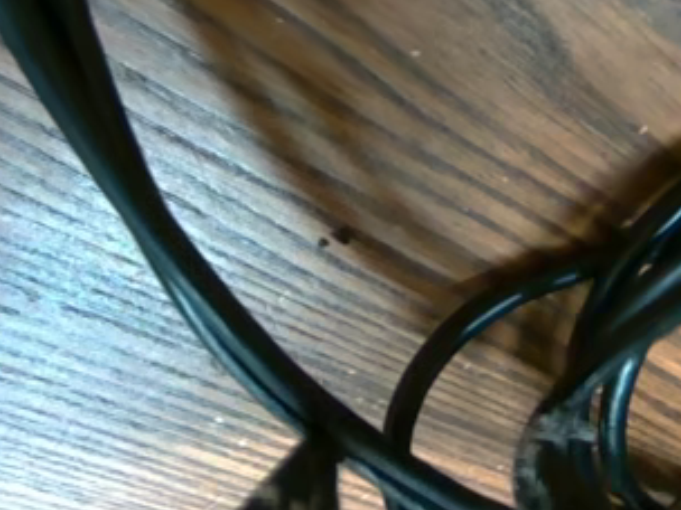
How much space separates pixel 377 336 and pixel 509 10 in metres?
0.056

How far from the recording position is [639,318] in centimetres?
10.3

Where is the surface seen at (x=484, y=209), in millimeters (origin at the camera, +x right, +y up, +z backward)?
(21, 7, -105)

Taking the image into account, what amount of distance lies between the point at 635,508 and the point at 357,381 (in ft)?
0.193

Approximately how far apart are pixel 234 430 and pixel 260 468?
0.038 feet

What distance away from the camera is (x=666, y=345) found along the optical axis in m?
0.123

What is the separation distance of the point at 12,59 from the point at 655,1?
0.079 m

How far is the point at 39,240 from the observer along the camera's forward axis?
0.107 m

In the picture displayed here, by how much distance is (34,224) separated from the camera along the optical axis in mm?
105

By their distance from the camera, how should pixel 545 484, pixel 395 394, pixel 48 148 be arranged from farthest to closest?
pixel 395 394, pixel 48 148, pixel 545 484

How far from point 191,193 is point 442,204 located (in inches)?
1.37

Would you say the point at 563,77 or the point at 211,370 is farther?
the point at 211,370

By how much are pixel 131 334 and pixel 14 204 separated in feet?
0.087

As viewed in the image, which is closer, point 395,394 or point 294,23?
point 294,23

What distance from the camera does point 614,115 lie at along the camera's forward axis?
96 mm

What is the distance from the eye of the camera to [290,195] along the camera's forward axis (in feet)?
0.337

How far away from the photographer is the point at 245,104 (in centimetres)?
9.4

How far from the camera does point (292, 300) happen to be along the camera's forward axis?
114mm

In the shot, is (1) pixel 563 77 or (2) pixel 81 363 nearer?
(1) pixel 563 77

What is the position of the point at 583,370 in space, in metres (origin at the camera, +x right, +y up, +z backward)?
(0.038, -0.018, -0.110)

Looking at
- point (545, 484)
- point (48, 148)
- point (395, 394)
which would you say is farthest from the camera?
point (395, 394)

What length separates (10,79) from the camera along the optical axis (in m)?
0.092

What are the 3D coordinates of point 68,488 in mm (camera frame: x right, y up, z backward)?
(-48, -42, -140)
